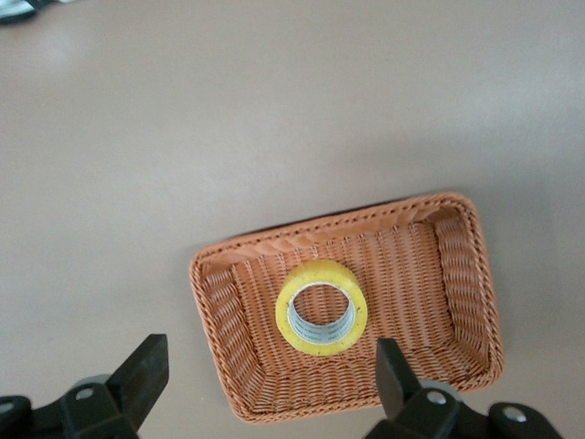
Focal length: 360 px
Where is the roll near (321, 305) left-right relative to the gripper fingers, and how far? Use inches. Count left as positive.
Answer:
-1.8
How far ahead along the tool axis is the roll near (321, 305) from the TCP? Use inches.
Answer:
12.5
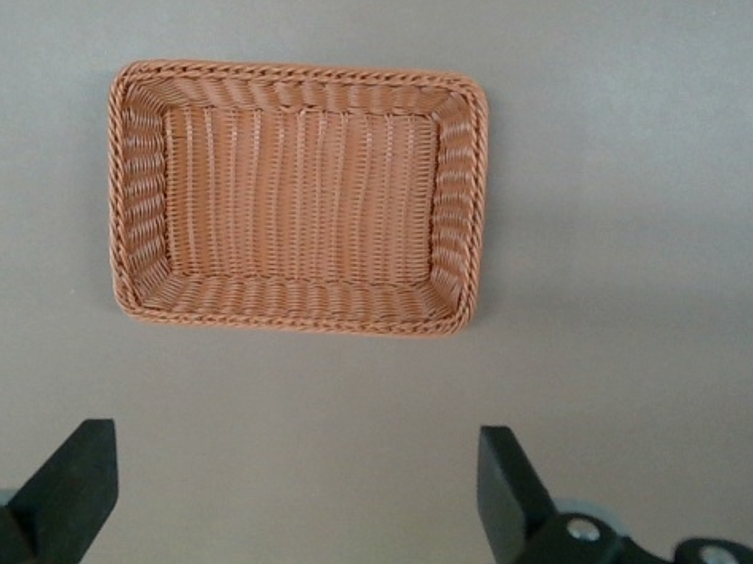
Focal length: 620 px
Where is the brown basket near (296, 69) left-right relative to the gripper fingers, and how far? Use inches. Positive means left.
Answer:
1.1
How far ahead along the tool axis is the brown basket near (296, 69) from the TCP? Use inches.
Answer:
16.0
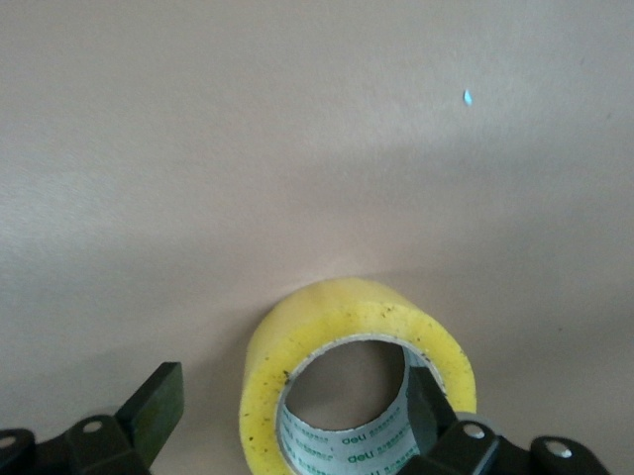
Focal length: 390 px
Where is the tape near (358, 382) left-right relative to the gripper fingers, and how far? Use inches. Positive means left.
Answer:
-1.3
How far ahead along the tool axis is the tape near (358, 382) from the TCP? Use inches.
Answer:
2.1
